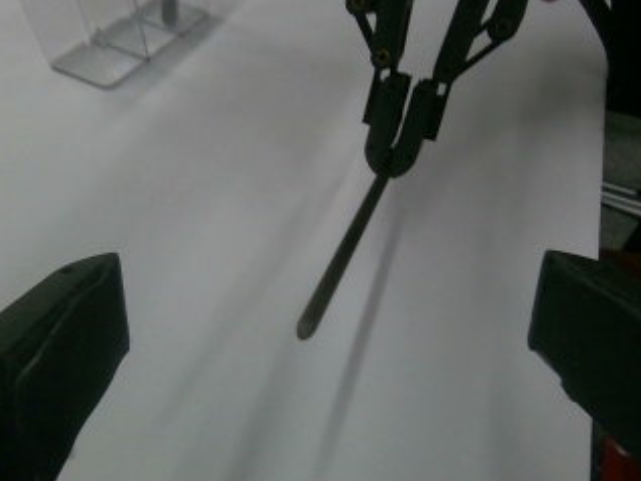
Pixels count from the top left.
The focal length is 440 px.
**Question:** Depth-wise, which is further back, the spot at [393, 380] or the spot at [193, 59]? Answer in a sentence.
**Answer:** Measured from the camera, the farther of the spot at [393, 380] and the spot at [193, 59] is the spot at [193, 59].

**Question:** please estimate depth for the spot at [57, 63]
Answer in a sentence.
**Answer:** The range from the camera to the spot at [57, 63] is 11.2 inches.

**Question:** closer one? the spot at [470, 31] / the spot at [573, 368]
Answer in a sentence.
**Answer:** For the spot at [470, 31] versus the spot at [573, 368], closer to the camera is the spot at [573, 368].

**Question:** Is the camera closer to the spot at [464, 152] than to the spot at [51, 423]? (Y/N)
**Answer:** N

